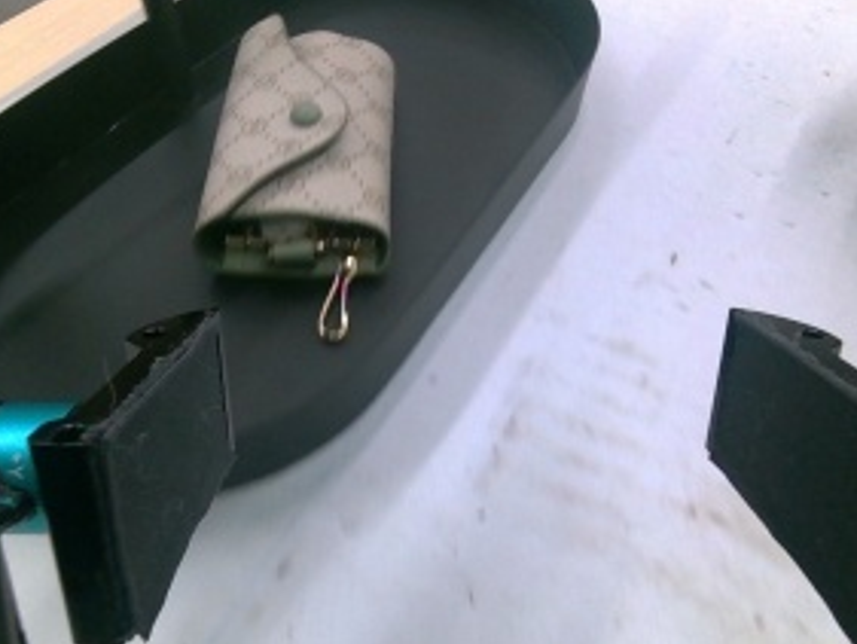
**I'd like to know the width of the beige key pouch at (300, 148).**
The span of the beige key pouch at (300, 148) from edge to edge is 5.9 centimeters.

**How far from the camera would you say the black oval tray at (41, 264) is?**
From the lens, the black oval tray at (41, 264) is about 21.8 centimeters away.

